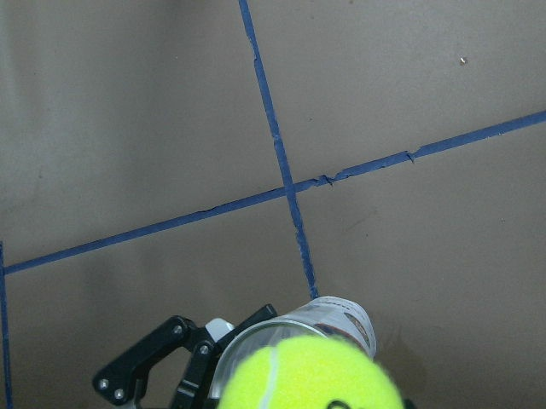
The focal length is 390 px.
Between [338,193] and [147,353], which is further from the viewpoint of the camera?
[338,193]

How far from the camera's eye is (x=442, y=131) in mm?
388

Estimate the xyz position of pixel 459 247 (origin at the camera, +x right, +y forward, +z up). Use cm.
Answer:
(17.2, 36.7, -4.1)

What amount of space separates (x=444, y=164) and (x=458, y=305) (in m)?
0.133

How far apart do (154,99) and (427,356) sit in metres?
0.414

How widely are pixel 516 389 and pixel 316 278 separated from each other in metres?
0.195

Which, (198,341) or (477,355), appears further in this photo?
(477,355)

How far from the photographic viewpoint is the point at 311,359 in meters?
0.138

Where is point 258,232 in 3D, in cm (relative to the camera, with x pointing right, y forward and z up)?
(-1.7, 42.3, -3.1)

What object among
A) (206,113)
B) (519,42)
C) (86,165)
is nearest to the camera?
(519,42)

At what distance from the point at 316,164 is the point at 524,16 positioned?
24.7 centimetres

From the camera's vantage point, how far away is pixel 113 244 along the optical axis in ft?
1.541

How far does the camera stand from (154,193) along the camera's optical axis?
0.465 m

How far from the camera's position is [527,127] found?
1.205ft

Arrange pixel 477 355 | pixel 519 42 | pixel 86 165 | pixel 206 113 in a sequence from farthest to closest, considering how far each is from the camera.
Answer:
pixel 86 165
pixel 206 113
pixel 519 42
pixel 477 355

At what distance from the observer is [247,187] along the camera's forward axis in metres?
0.434

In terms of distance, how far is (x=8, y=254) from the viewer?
20.08 inches

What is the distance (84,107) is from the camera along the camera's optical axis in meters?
0.515

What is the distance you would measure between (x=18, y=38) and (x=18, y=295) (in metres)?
0.366

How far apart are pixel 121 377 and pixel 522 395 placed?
0.325 metres

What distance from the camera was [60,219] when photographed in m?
0.497

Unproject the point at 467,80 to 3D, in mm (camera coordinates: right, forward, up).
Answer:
(191, 389, 121)

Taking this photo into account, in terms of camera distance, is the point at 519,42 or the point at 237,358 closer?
the point at 237,358
